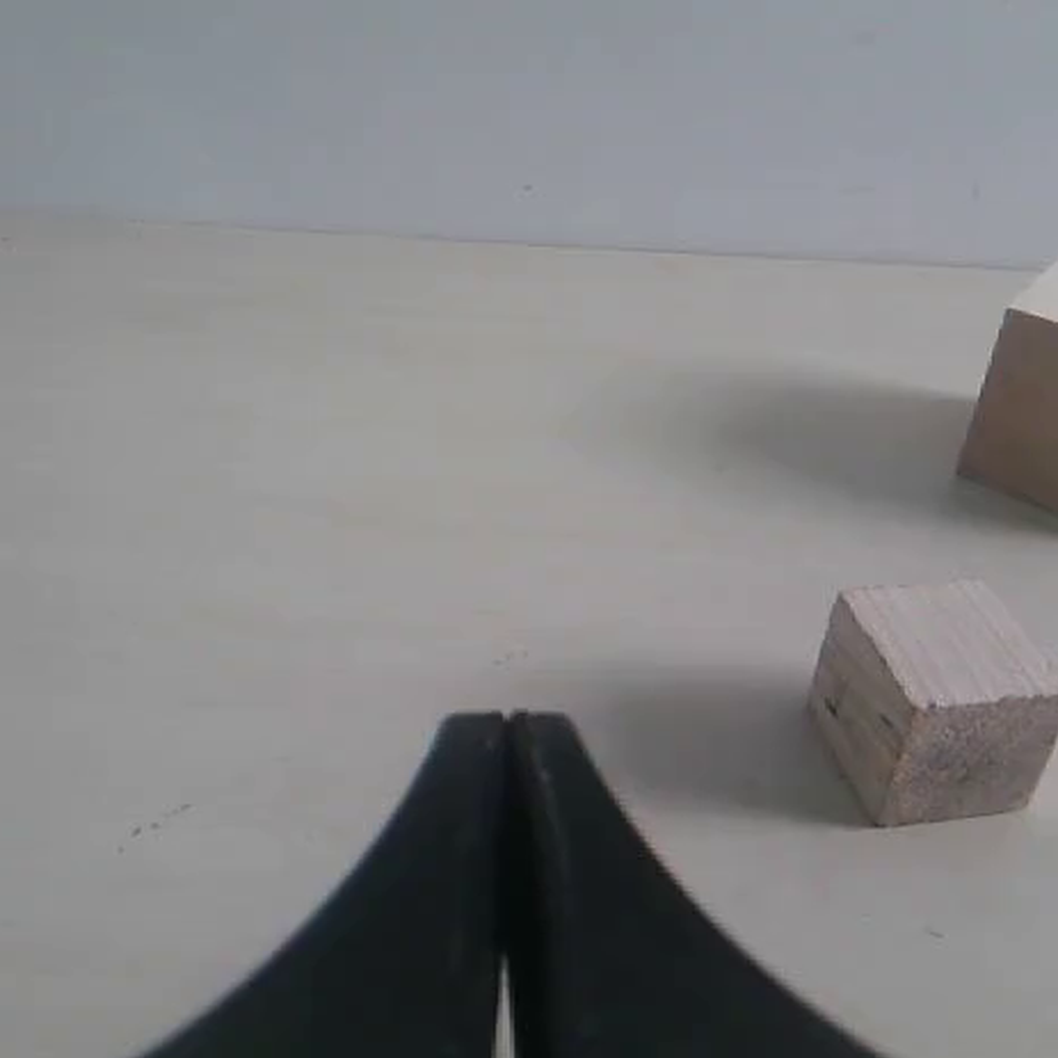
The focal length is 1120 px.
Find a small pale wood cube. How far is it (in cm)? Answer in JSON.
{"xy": [938, 707], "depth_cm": 30.0}
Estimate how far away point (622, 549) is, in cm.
43.1
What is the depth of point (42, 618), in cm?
39.1
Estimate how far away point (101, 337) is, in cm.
55.9
